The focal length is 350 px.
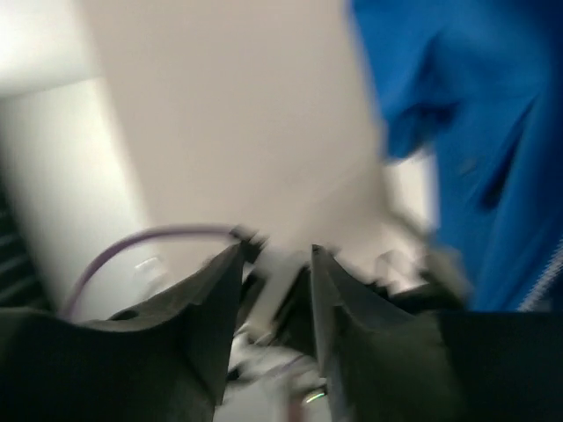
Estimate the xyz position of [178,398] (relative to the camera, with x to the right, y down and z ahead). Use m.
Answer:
(-0.023, 0.039, 0.071)

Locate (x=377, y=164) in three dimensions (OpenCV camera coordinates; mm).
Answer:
(187, -92, 729)

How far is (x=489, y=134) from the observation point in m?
0.309

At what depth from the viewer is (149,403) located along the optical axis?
0.061m

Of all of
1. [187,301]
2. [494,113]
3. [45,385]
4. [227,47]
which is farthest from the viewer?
[227,47]

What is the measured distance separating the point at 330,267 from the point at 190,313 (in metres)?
0.050

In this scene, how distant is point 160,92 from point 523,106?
65.8 centimetres

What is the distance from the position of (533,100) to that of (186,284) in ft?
0.888

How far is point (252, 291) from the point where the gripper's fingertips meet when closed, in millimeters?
97

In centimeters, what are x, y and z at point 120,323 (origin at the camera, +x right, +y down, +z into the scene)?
(-3.1, 2.1, 6.3)

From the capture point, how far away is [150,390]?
60 mm

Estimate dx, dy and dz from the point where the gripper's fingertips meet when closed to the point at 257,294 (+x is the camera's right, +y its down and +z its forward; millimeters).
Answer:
(-16, 40, 87)

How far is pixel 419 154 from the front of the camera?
0.535 meters

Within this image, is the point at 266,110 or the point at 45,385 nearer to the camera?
the point at 45,385

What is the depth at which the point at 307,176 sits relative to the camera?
745 millimetres

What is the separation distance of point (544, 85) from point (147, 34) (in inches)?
27.51

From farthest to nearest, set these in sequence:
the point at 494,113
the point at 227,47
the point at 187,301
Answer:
the point at 227,47 → the point at 494,113 → the point at 187,301

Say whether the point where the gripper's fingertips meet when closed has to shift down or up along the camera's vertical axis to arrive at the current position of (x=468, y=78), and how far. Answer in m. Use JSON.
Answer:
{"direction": "up", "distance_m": 0.138}

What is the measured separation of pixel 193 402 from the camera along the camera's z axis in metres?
0.078

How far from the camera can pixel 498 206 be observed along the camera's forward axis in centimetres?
32.6

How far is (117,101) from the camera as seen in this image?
722mm

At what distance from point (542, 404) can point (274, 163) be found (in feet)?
2.375

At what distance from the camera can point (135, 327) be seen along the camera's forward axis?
0.060 meters

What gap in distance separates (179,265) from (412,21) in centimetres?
66.8

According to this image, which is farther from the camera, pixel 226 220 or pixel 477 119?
pixel 226 220

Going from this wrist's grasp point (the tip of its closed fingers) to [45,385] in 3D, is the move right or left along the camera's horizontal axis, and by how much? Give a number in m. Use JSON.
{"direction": "left", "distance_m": 0.020}

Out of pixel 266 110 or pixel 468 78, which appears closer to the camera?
pixel 468 78
